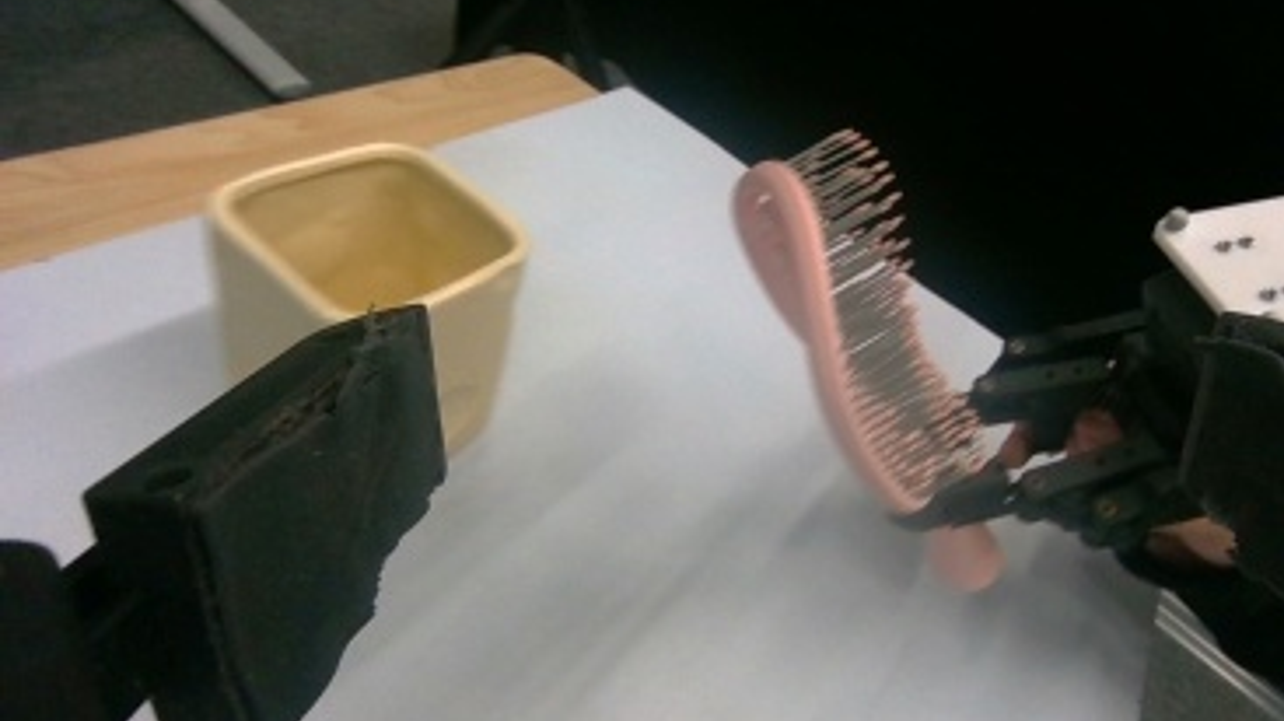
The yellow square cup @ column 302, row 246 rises 0.111 meters from the table.
